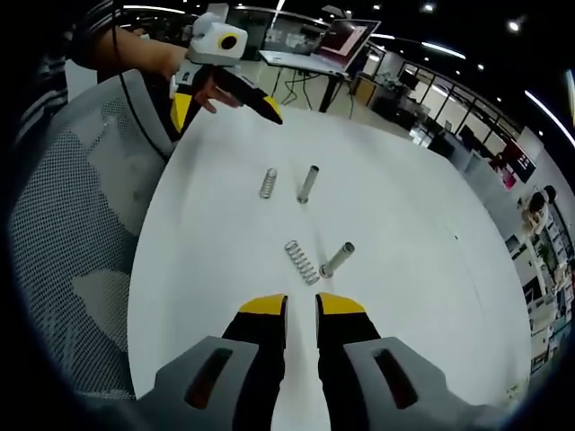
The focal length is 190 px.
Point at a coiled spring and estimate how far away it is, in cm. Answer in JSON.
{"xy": [304, 267], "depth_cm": 20.3}
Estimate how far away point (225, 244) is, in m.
0.196
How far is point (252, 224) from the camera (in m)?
0.224
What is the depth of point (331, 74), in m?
0.477
